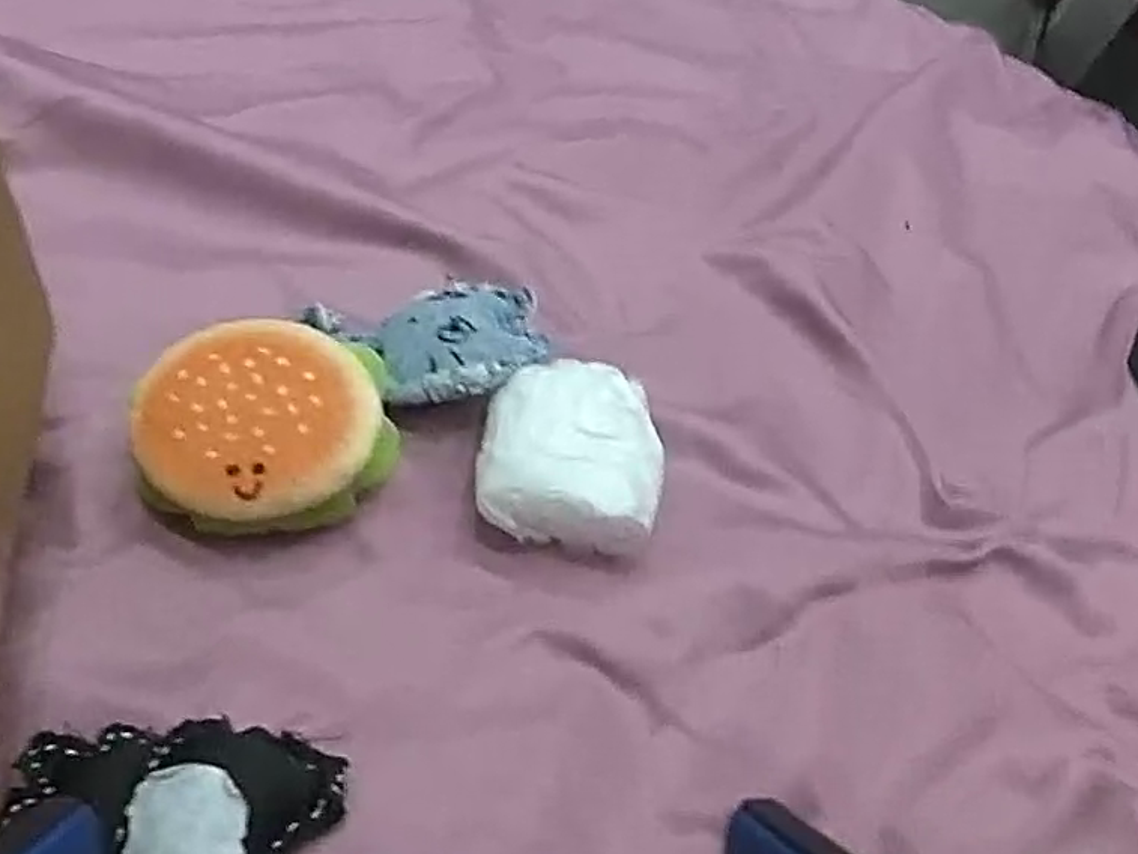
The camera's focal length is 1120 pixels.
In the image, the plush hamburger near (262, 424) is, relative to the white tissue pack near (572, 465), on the left.
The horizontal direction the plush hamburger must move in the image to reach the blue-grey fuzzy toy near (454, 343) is right.
